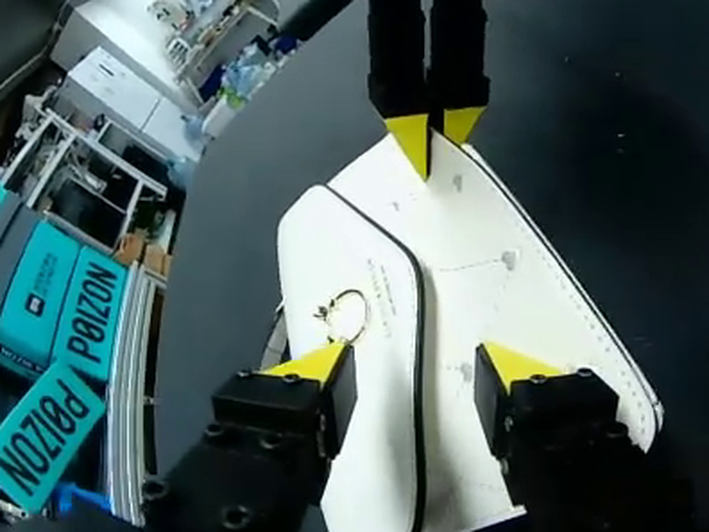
**Camera distance of the spot at pixel 545,156?**
Approximately 0.187 metres.

**Would you say the spot at pixel 260,31 is behind the spot at pixel 294,425, depth-wise, from the camera's view? Return a boolean.**
True

**Please tell me the depth of the spot at pixel 273,2 as seen from the camera.**
Approximately 3.888 metres.

**Which is farther away in this picture, the spot at pixel 249,246 or the spot at pixel 249,33?**
The spot at pixel 249,33.

**Find the distance between the spot at pixel 355,203 and the camera.**
Approximately 0.219 metres.

**What's the distance between the spot at pixel 355,203 and the spot at pixel 545,156?**
Approximately 0.113 metres.

